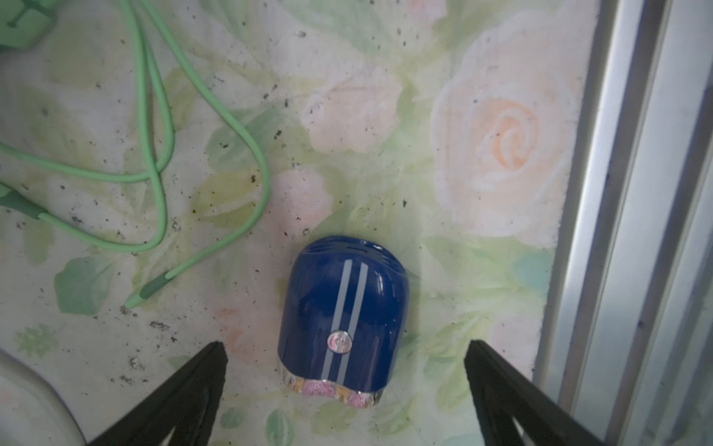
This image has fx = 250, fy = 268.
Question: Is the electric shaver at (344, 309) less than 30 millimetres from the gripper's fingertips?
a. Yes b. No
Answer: a.

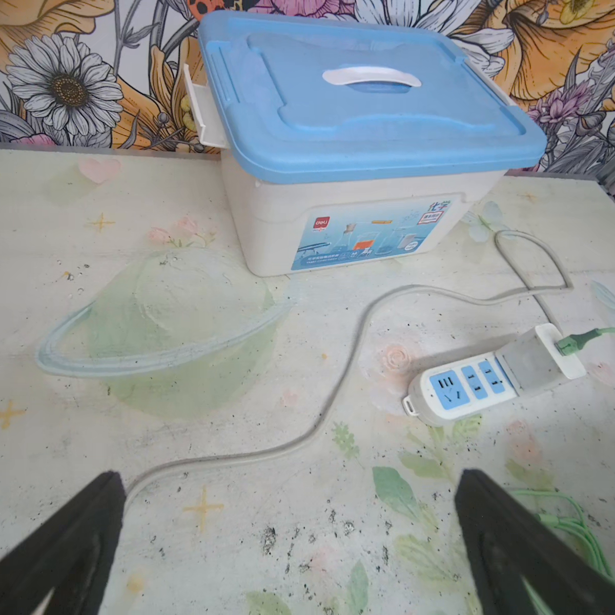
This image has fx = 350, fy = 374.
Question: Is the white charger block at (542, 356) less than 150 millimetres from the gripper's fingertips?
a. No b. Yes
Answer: a.

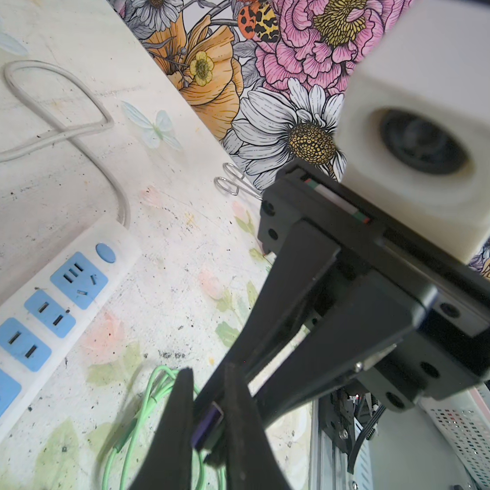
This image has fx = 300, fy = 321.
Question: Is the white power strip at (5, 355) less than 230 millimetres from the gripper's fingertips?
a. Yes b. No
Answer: a.

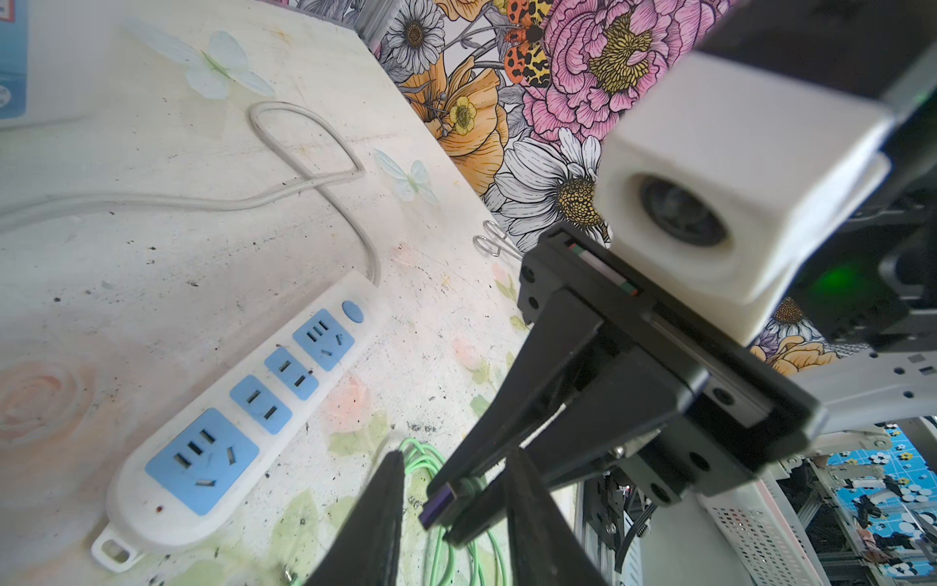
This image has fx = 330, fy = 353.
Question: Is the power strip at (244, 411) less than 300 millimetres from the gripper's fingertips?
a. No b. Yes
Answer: b.

